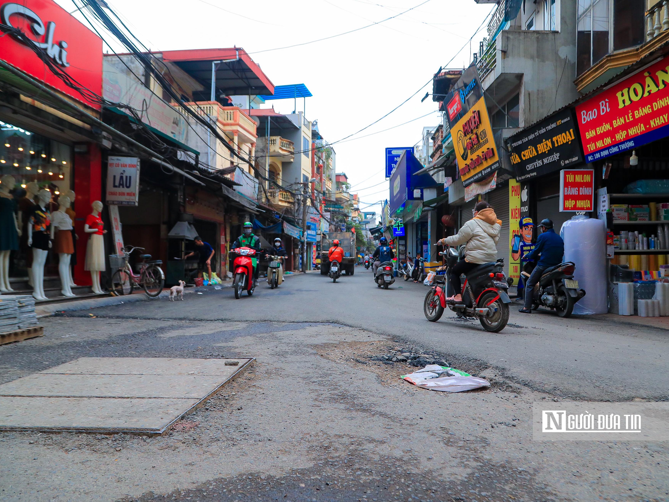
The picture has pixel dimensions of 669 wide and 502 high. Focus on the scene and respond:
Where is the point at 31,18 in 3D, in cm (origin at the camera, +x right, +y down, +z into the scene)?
(-569, -437, 851)

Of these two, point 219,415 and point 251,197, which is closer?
point 219,415

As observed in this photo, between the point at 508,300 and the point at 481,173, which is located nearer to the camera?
the point at 508,300

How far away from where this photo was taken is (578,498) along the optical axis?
183cm

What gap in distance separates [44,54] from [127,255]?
449cm

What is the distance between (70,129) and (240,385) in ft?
27.8

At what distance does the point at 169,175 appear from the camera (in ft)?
46.6

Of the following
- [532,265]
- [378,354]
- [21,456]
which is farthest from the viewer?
[532,265]

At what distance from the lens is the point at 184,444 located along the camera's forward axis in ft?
7.58

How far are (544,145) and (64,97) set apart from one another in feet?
34.5

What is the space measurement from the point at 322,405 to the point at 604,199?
26.1ft

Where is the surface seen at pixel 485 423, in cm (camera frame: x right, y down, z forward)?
(86, 99, 267)

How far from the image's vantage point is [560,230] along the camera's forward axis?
29.0ft

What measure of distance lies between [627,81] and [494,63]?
619 cm

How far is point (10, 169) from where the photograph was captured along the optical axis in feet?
28.0

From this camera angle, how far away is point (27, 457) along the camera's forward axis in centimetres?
214

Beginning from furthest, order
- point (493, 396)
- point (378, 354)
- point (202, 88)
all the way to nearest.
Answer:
point (202, 88), point (378, 354), point (493, 396)

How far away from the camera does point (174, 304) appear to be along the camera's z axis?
9320 millimetres

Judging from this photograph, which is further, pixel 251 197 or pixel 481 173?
pixel 251 197

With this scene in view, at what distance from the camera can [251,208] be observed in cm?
2113

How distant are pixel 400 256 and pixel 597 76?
81.5ft

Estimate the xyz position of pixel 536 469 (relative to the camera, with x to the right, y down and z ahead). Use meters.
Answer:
(0.90, 0.97, 2.07)

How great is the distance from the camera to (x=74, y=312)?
7.64m
